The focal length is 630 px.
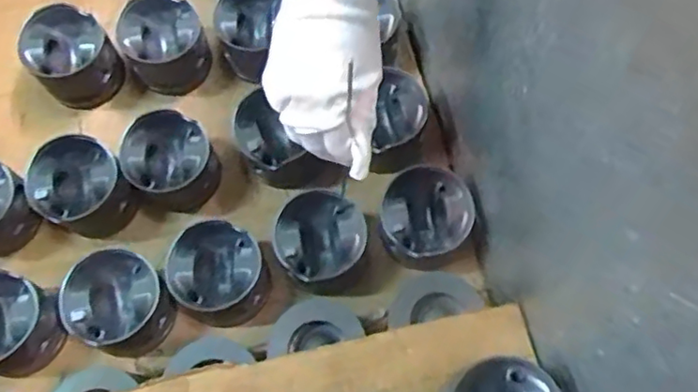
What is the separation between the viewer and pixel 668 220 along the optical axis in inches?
12.26

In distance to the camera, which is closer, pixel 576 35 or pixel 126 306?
pixel 576 35

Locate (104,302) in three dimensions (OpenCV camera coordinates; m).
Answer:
(-0.229, 0.100, 0.586)

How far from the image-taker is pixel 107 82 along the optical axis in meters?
0.676

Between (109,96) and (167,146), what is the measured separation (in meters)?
0.107

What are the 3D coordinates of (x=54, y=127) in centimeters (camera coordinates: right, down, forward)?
(-33.9, -8.0, 72.2)

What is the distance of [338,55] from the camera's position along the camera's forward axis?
0.408 m

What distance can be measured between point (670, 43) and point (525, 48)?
15.8 centimetres

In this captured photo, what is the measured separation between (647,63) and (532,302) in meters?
0.288

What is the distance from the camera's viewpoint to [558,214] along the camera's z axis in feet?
1.445

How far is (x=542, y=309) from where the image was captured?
0.519 metres

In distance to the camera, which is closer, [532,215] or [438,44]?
[532,215]

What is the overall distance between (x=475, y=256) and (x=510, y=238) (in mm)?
98

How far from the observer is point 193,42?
0.665 m

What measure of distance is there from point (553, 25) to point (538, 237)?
0.172 meters

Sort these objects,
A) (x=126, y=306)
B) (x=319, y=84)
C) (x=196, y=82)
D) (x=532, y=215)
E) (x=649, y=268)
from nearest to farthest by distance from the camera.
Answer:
1. (x=649, y=268)
2. (x=319, y=84)
3. (x=532, y=215)
4. (x=126, y=306)
5. (x=196, y=82)

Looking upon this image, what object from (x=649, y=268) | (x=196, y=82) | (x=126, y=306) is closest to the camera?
(x=649, y=268)

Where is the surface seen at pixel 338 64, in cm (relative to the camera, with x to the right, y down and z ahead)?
(-0.7, -8.6, 40.8)

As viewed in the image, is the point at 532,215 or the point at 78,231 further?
the point at 78,231

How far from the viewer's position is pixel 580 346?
454 mm

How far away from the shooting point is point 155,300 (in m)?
0.565

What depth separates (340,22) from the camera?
1.328 ft

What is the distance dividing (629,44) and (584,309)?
200 millimetres
